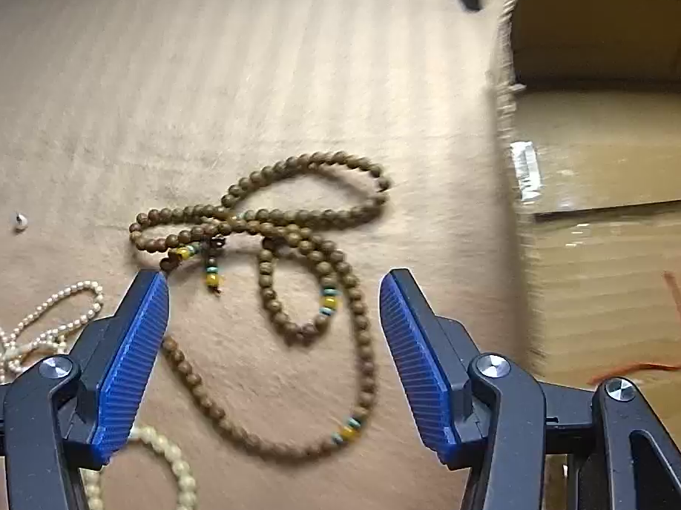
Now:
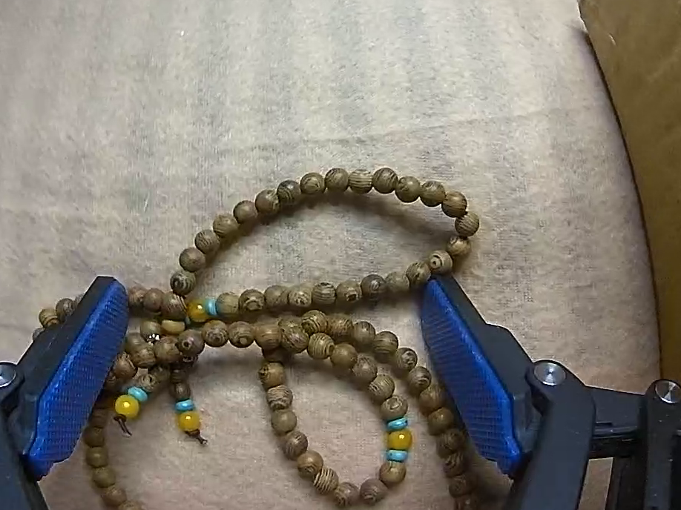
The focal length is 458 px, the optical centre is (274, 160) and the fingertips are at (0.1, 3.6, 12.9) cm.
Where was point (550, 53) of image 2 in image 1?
[464, 103]
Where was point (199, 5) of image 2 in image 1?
[261, 62]
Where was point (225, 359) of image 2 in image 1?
[240, 250]
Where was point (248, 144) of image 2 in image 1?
[275, 139]
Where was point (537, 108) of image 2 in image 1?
[444, 133]
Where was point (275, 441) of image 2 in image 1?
[260, 297]
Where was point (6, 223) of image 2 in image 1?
[125, 170]
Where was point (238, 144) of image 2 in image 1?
[270, 139]
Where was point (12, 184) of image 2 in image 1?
[132, 149]
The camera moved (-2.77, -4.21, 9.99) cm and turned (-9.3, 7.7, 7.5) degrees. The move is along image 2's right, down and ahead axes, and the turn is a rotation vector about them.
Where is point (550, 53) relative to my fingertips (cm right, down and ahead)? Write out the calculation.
Match in image 1: (464, 103)
Lens distortion: too large to triangulate
Depth by eye ≈ 12.6 cm
Right of the camera ≈ 9.0 cm
Down from the camera ≈ -3.5 cm
From the fingertips = (right, down, depth) - fingertips = (9.0, -3.5, 12.6) - (0.1, 3.6, 12.9) = (8.9, -7.1, -0.3) cm
Would closing now pinch that exact spot? no
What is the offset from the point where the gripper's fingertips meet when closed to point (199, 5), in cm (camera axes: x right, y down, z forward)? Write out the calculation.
Match in image 1: (261, 62)
Lens distortion: too large to triangulate
Depth by eye ≈ 15.2 cm
Right of the camera ≈ -2.6 cm
Down from the camera ≈ -5.4 cm
From the fingertips = (right, down, depth) - fingertips = (-2.6, -5.4, 15.2) - (0.1, 3.6, 12.9) = (-2.7, -9.0, 2.3) cm
Would closing now pinch that exact spot? no
